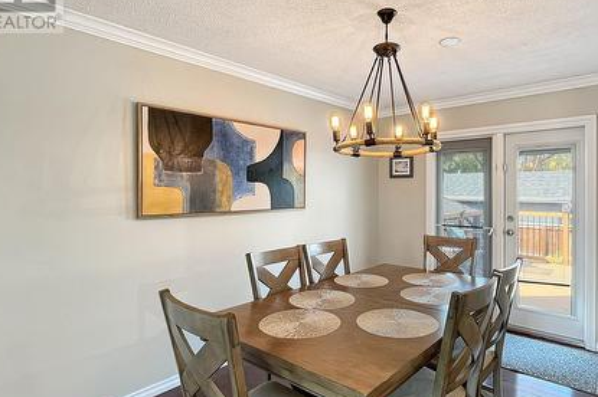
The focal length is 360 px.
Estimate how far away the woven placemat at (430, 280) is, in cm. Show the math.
Edge pixels: (402, 279), (457, 280)
Actual size ≈ 38.7 cm
Apparent size = √((457 − 402)² + (280 − 279)²) = 55 px
Distance from the camera = focal length × actual size / apparent size = 360 × 38.7 / 55 = 253.3 cm
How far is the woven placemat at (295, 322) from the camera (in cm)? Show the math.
Edge pixels: (258, 323), (340, 323)
Actual size ≈ 38.9 cm
Apparent size = 340 − 258 = 82 px
Distance from the camera = focal length × actual size / apparent size = 360 × 38.9 / 82 = 170.8 cm
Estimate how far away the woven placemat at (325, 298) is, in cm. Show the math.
Edge pixels: (289, 299), (355, 299)
Actual size ≈ 38.1 cm
Apparent size = 355 − 289 = 66 px
Distance from the camera = focal length × actual size / apparent size = 360 × 38.1 / 66 = 207.8 cm
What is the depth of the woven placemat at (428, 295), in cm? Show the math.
Edge pixels: (400, 294), (449, 297)
Actual size ≈ 29.5 cm
Apparent size = √((449 − 400)² + (297 − 294)²) = 49 px
Distance from the camera = focal length × actual size / apparent size = 360 × 29.5 / 49 = 216.7 cm
